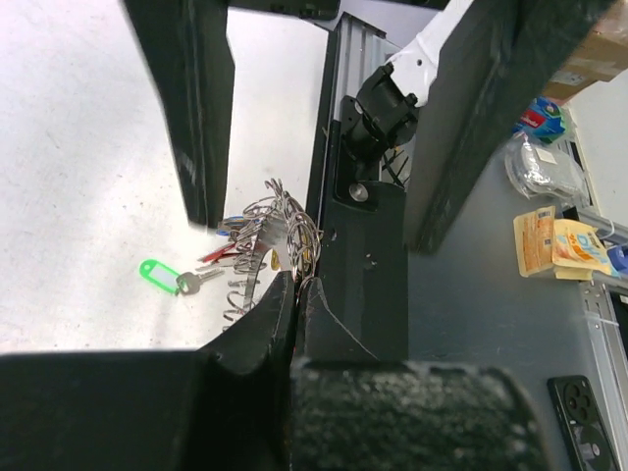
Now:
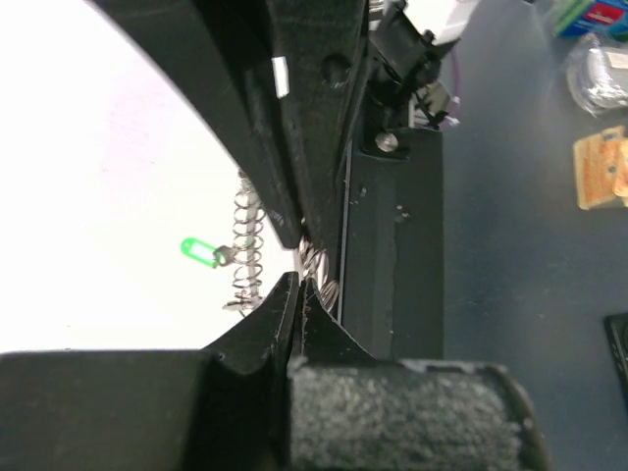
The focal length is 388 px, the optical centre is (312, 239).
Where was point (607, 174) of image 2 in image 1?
[544, 245]
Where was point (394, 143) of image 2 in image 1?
[365, 195]
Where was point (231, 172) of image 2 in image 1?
hidden
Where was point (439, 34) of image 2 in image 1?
[419, 99]
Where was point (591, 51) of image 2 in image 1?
[524, 145]
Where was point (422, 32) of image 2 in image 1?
[406, 95]
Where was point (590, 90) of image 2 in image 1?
[524, 175]
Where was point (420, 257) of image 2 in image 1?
[386, 306]
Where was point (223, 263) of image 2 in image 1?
[186, 291]
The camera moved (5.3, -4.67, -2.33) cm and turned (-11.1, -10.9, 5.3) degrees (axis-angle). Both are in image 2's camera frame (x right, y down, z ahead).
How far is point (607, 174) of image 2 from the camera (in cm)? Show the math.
Match in image 1: (544, 245)
Lens distortion: small
With the camera's turn undone = (544, 245) rotated by (11.1, 10.9, -5.3) degrees = (662, 135)
Shift in x = 662 − 607 = 55 px
Pixels from centre = 662 − 312 = 350 px
Depth = (focal length × move right − pixels from centre × move ahead) ÷ shift = (388 × 5.3 − 350 × (-2.33)) ÷ 55 = (2056.4 − (-815.5)) ÷ 55 = 2871.9 ÷ 55 = 52.2 cm
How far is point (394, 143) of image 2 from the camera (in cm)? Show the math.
Match in image 1: (365, 195)
Lens distortion: small
With the camera's turn undone = (365, 195) rotated by (11.1, 10.9, -5.3) degrees = (439, 103)
Shift in x = 439 − 394 = 45 px
Pixels from centre = 439 − 312 = 127 px
Depth = (focal length × move right − pixels from centre × move ahead) ÷ shift = (388 × 5.3 − 127 × (-2.33)) ÷ 45 = (2056.4 − (-295.91)) ÷ 45 = 2352.31 ÷ 45 = 52.3 cm
